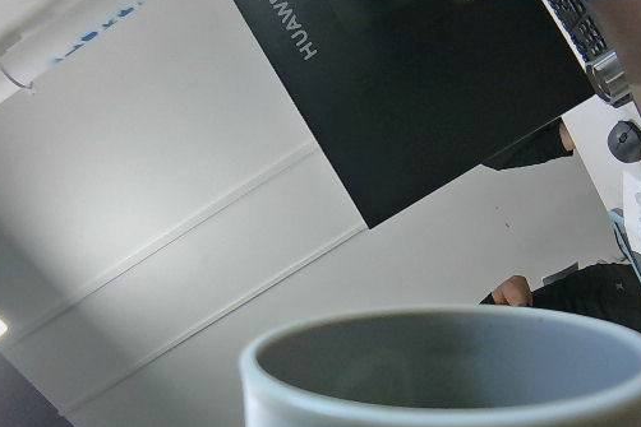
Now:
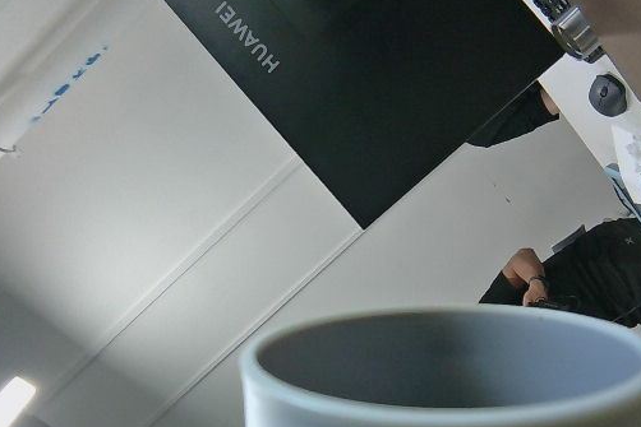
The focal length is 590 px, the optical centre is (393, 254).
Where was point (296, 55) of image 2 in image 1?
[335, 47]
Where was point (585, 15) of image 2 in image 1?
[621, 61]
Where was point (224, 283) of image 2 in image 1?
[214, 256]
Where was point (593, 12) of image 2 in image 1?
[629, 59]
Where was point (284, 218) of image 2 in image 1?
[285, 203]
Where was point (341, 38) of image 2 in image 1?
[381, 39]
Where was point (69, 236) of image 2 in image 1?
[69, 182]
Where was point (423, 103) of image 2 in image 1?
[449, 117]
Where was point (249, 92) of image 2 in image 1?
[282, 74]
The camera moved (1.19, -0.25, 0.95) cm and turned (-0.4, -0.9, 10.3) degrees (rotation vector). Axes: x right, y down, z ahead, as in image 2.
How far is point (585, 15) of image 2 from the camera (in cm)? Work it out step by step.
Match in image 1: (621, 61)
Lens distortion: small
Corrected for the turn = (621, 61) rotated by (0.4, 0.9, -10.3) degrees = (593, 16)
Parallax in x = 593 - 585 = 8 px, too small to triangulate
Estimated depth ≈ 66.0 cm
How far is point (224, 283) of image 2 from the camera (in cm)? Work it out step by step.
Match in image 1: (214, 256)
Lens distortion: small
Corrected for the turn = (214, 256) rotated by (0.4, 0.9, -10.3) degrees = (227, 283)
Parallax in x = 227 - 224 = 3 px, too small to triangulate
Estimated depth ≈ 279.4 cm
